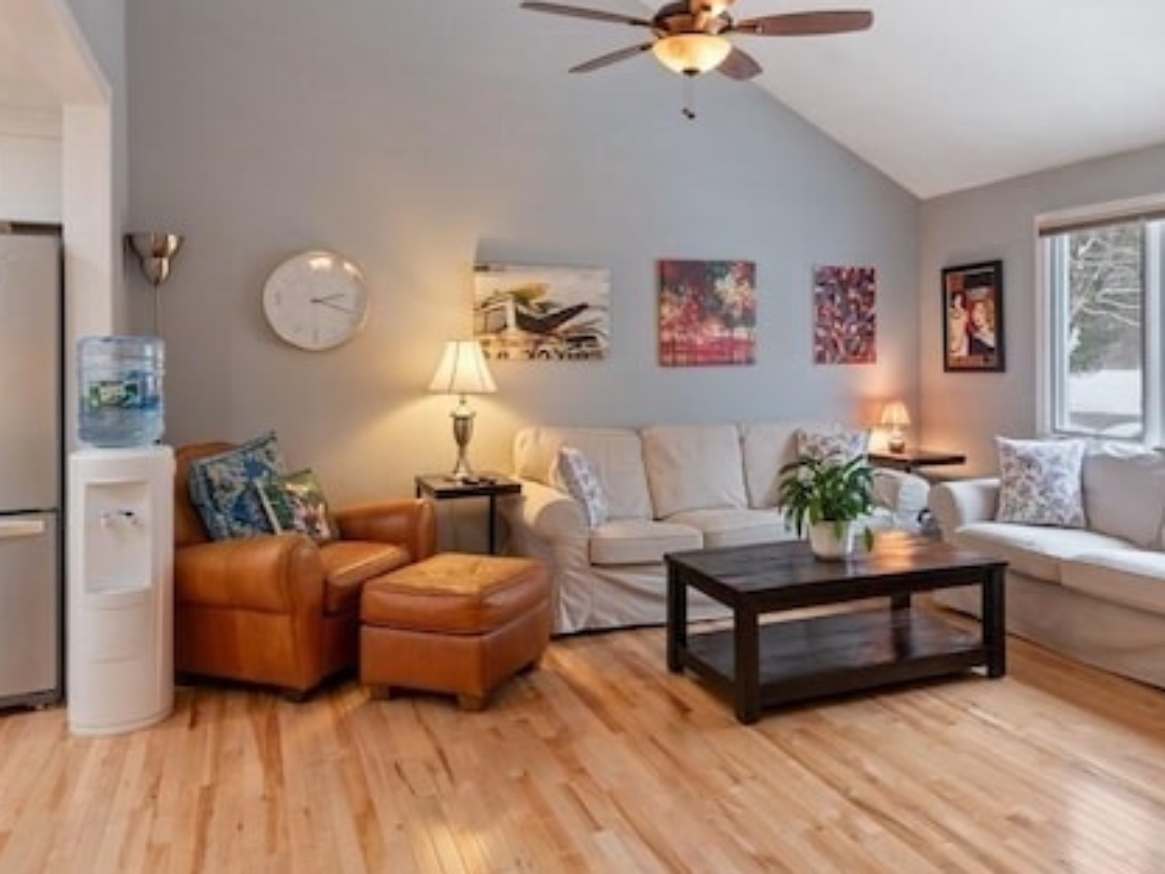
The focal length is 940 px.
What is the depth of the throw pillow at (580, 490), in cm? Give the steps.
Endpoints: (558, 449), (608, 519)
Real size ~ 42.3 cm
Size in the image = sqrt((608 - 558)**2 + (519 - 449)**2) = 86 px
Depth = focal length * real size / size in the image = 940 * 42.3 / 86 = 462.3 cm
